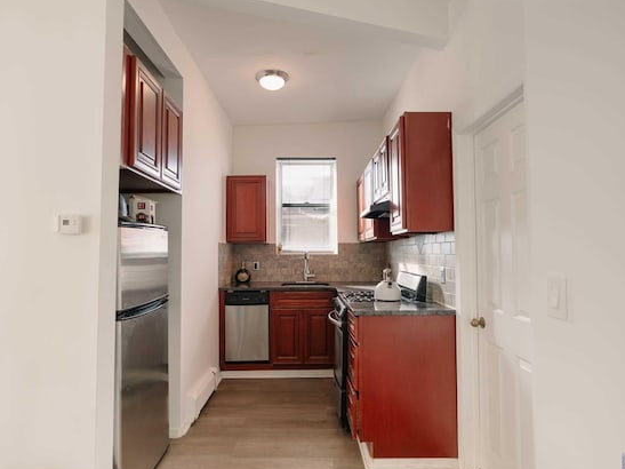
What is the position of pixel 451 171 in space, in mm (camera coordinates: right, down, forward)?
(895, -407, 2330)

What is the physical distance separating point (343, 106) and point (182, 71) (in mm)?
1965

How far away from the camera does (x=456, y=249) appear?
2.27 m

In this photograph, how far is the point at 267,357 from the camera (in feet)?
13.3

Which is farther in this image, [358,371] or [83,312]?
[358,371]

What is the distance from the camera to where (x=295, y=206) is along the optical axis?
4832mm

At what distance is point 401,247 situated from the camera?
12.4ft

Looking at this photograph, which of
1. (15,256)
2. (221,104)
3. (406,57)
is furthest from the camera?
(221,104)

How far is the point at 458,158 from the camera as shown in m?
2.25

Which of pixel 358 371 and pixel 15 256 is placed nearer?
pixel 15 256

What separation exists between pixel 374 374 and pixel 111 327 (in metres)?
1.52

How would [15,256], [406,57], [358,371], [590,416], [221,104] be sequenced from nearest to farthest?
[590,416] → [15,256] → [358,371] → [406,57] → [221,104]

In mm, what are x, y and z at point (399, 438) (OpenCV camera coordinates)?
(540, 1270, 2264)

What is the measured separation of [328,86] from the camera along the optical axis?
368cm

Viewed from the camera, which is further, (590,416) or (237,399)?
(237,399)

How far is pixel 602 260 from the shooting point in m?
1.06

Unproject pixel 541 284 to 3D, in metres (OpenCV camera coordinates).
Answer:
(0.75, 0.16, 1.19)

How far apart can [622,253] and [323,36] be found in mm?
2476

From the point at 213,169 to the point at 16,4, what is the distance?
90.4 inches

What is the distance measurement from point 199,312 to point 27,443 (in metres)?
1.82

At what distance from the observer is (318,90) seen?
378cm

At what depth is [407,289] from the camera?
310cm

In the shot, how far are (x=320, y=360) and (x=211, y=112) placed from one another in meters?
2.93
